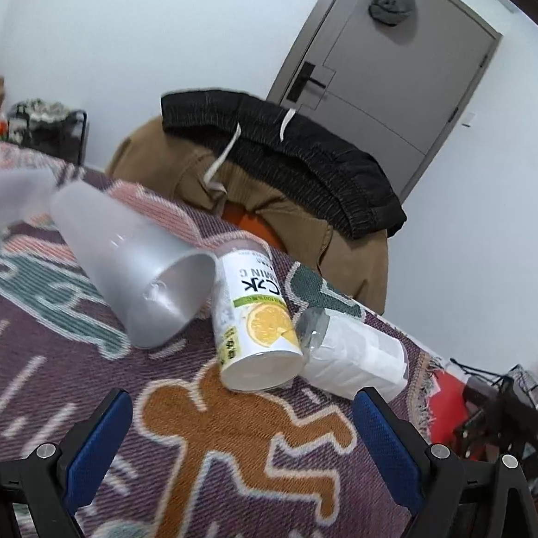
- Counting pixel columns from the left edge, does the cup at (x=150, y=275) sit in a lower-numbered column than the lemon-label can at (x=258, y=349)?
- yes
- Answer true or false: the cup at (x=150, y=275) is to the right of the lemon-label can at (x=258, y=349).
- false
